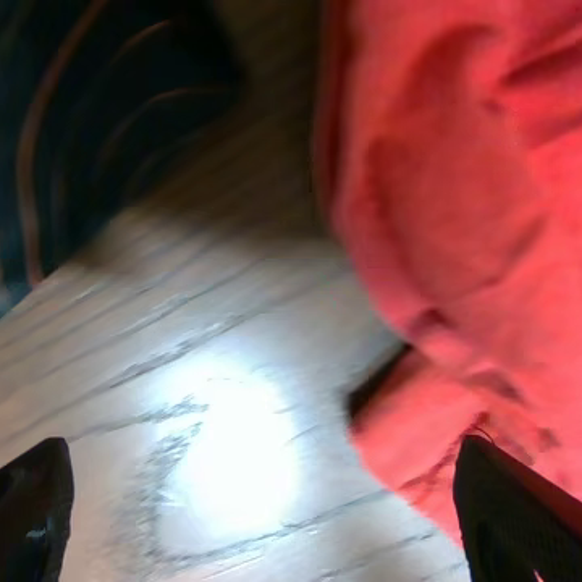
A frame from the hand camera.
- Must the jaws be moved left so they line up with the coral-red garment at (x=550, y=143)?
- No.
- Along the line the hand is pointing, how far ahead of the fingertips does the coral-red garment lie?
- That'd be 6.1 centimetres.
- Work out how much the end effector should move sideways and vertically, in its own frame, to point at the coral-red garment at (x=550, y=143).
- It's 7.2 centimetres to the right and 5.0 centimetres up in the gripper's frame.
